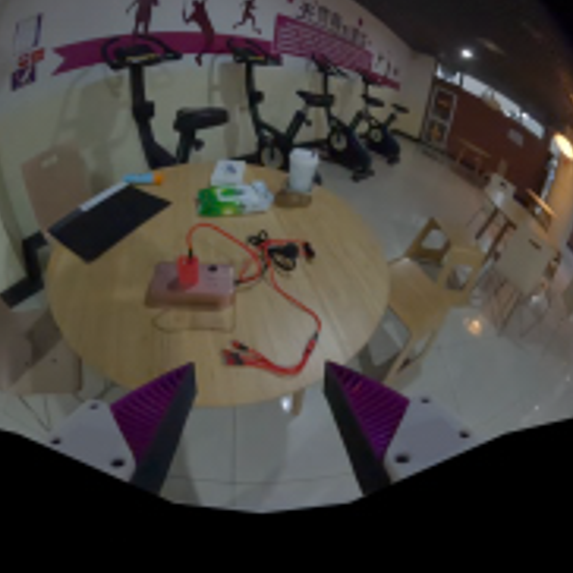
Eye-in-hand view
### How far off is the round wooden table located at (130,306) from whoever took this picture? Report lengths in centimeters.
46.1 cm

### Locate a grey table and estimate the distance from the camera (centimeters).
not in the image

